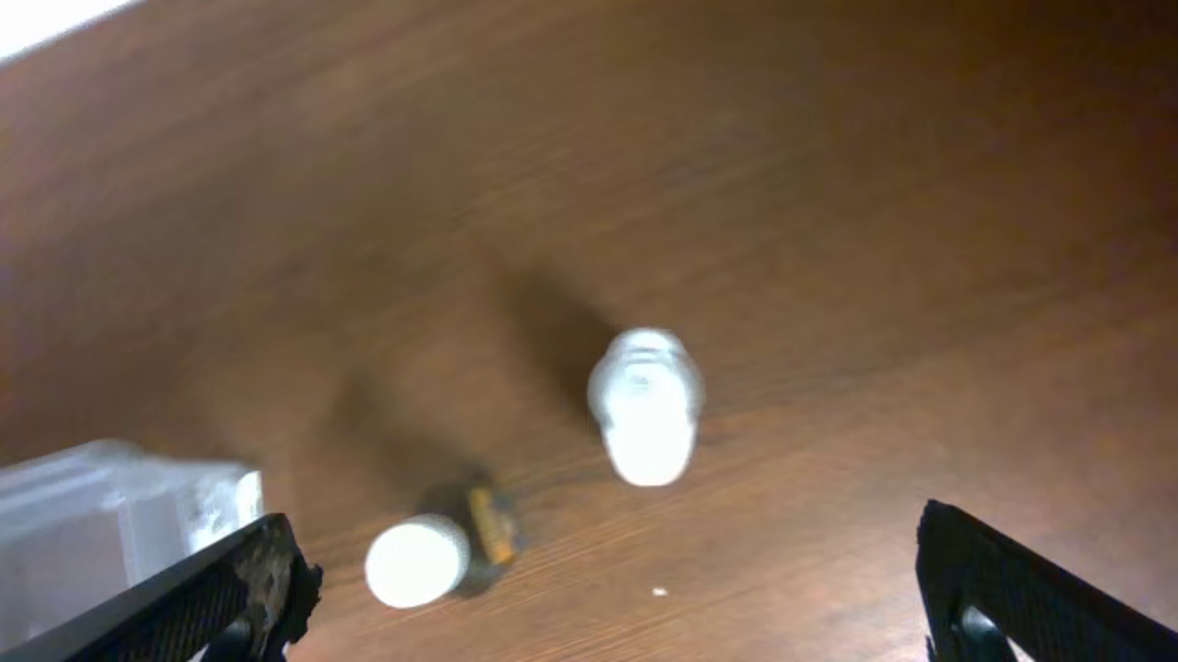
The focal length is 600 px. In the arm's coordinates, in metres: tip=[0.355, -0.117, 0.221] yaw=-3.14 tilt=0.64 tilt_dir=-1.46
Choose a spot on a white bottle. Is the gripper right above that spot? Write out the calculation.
White bottle: at (648, 451)
Where the gripper would land: (619, 482)
Error right in the picture ≈ 0.013 m
Error up in the picture ≈ 0.016 m
Picture right, in the arm's axes = (cos(yaw), sin(yaw)) = (cos(-3.14), sin(-3.14)) = (-1.000, -0.002)
Picture up, in the arm's axes = (-sin(yaw), cos(yaw)) = (0.002, -1.000)
Move = error right * picture right + error up * picture up = 0.013 * (-1.000, -0.002) + 0.016 * (0.002, -1.000) = (-0.013, -0.016) m
New position = tip + move = (0.355, -0.117) + (-0.013, -0.016) = (0.342, -0.133) m
Length of the move = sqrt((-0.013)^2 + (-0.016)^2) = 0.021 m
Lined up (within 0.02 m)? 0.021 >= 0.02, so no
